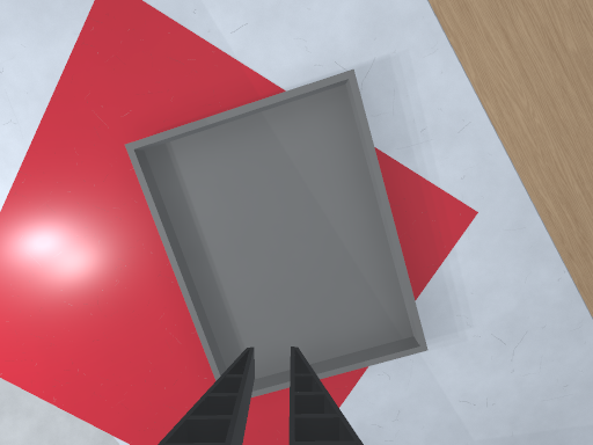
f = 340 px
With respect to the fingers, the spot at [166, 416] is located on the left.
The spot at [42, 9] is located 39.8 centimeters from the end effector's fingertips.
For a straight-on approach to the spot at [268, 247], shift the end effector 1.8 centimeters to the left and 0.5 centimeters up.
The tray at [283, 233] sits 35.6 centimeters from the camera.
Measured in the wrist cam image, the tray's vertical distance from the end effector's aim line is 2.0 centimeters up.
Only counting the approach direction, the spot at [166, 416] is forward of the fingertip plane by 22.8 centimeters.
